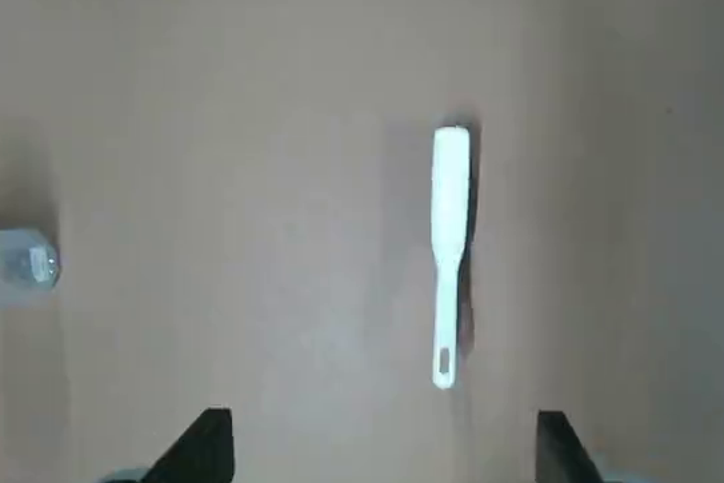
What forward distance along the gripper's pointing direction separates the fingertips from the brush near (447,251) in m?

0.406 metres

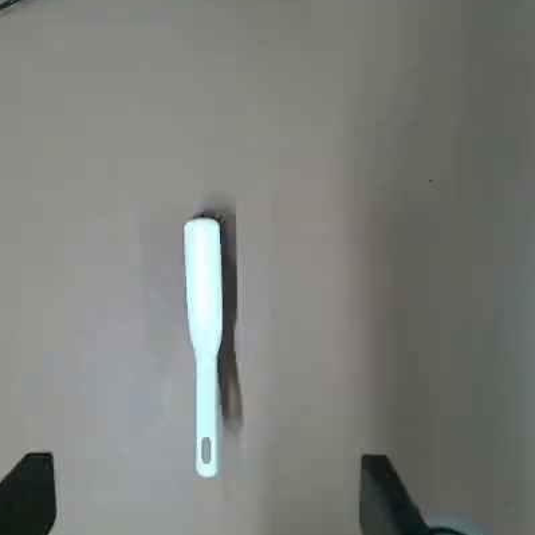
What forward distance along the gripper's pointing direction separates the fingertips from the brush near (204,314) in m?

0.407 metres

